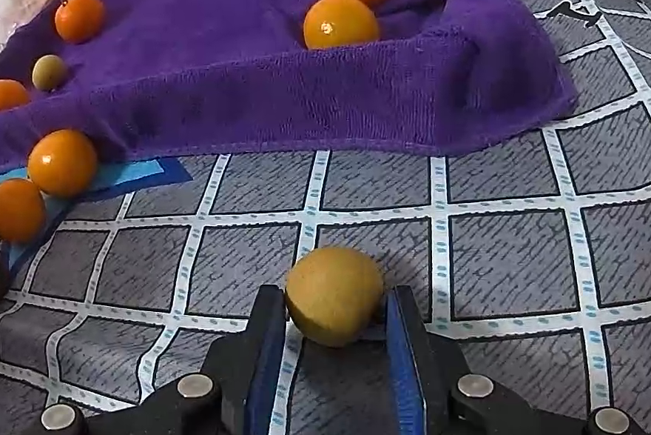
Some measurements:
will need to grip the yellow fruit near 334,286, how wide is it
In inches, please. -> 1.0in
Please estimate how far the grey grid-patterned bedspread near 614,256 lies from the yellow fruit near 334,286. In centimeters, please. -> 8.2cm
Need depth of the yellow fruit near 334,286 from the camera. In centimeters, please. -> 11.5cm
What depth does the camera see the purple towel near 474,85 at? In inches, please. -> 5.8in
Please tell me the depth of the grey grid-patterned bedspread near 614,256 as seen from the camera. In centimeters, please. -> 11.5cm
